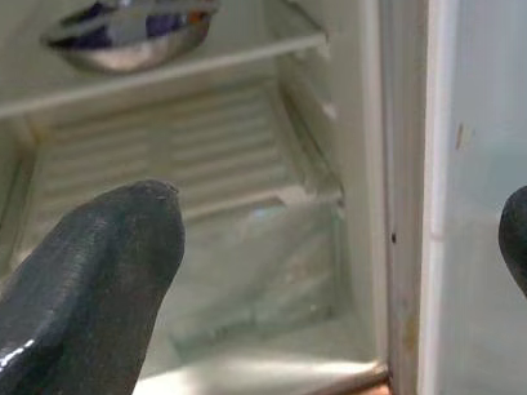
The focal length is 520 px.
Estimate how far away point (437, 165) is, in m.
0.30
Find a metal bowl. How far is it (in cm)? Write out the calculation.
Location: (129, 25)
Opposite edges: (57, 51), (216, 11)
Apparent size = √((216 - 57)² + (51 - 11)²) = 164 px
True size ≈ 14.4 cm
Depth = focal length · true size / apparent size = 520 · 14.4 / 164 = 45.7 cm
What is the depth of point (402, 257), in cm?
48.3
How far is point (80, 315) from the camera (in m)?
0.06
